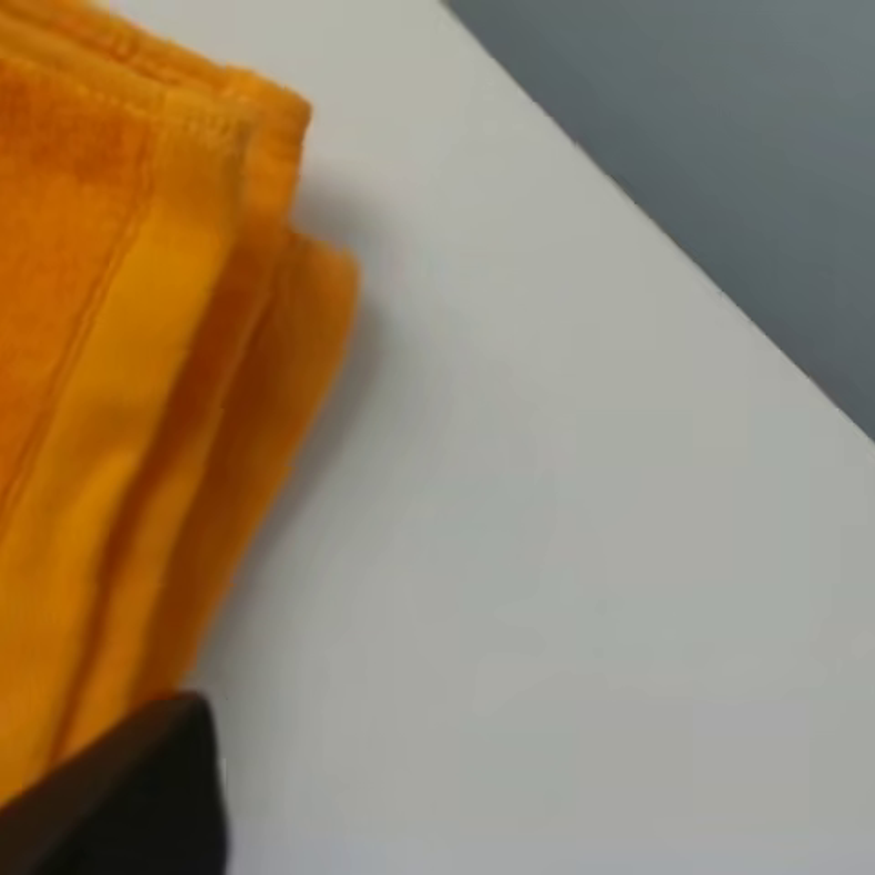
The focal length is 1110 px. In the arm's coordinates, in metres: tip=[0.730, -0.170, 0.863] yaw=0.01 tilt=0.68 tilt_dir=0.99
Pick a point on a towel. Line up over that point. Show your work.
Towel: pixel (172, 327)
Going straight down, the gripper lands at: (312, 668)
Error right in the image ≈ -0.036 m
Error up in the image ≈ 0.060 m
Image right, in the arm's axes = (cos(yaw), sin(yaw)) = (cos(0.01), sin(0.01)) = (1.000, 0.010)
Image up, in the arm's axes = (-sin(yaw), cos(yaw)) = (-0.010, 1.000)
Move = error right · image right + error up · image up = -0.036 · (1.000, 0.010) + 0.060 · (-0.010, 1.000) = (-0.037, 0.060) m
New position = tip + move = (0.730, -0.170) + (-0.037, 0.060) = (0.693, -0.110) m
Distance to move = √((-0.037)² + 0.060²) = 0.070 m
Lined up before moving (within 0.02 m)? 0.070 ≥ 0.02, so no
